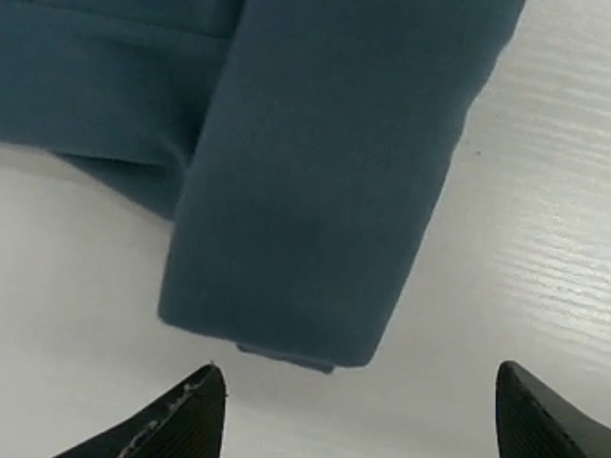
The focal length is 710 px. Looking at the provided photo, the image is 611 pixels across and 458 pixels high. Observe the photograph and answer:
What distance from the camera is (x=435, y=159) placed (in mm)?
192

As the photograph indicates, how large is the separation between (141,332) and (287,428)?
6.2 cm

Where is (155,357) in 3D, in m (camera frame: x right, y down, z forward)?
(-0.053, 0.046, 0.254)

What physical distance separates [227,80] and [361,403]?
12.0 centimetres

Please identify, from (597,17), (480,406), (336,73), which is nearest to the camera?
(336,73)

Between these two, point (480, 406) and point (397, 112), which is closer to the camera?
point (397, 112)

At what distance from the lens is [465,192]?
9.00 inches

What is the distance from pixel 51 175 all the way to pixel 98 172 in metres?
0.020

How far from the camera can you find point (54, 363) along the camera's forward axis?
10.24 inches

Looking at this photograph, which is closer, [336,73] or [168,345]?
[336,73]

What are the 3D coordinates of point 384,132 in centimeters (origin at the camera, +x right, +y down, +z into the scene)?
(2.1, -2.5, 19.0)

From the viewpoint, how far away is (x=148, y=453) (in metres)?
0.098

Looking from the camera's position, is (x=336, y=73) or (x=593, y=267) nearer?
(x=336, y=73)

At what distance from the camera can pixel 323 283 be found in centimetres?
19.9

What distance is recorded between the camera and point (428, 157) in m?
0.192

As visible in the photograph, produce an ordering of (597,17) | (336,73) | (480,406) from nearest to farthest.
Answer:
(336,73)
(597,17)
(480,406)

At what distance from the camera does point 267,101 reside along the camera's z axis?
0.631 feet

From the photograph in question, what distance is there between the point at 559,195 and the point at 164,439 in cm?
16.3

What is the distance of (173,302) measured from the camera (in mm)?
205

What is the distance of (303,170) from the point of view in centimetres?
19.3

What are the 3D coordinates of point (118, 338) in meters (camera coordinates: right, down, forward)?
(-0.066, 0.039, 0.255)

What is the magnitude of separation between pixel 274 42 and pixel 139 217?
8.6cm

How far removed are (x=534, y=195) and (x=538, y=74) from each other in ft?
0.123
